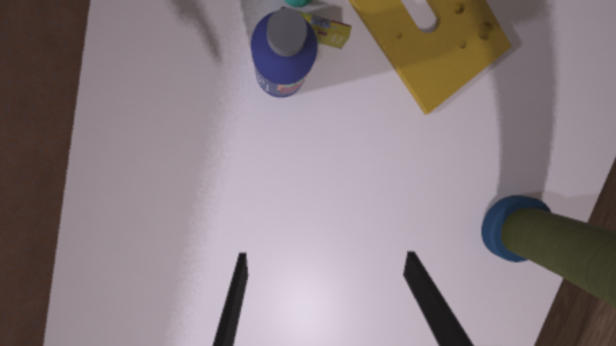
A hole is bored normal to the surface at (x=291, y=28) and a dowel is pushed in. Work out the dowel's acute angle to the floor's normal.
Approximately 0 degrees
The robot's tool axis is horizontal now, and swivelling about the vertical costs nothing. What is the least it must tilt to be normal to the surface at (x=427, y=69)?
Approximately 90 degrees
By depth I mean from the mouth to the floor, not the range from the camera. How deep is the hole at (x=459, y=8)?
Approximately 8 millimeters
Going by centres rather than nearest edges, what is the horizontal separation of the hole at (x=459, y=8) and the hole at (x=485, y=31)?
Approximately 43 millimeters
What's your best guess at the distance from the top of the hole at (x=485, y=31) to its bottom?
Approximately 7 millimeters
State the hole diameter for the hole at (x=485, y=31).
Approximately 20 millimeters
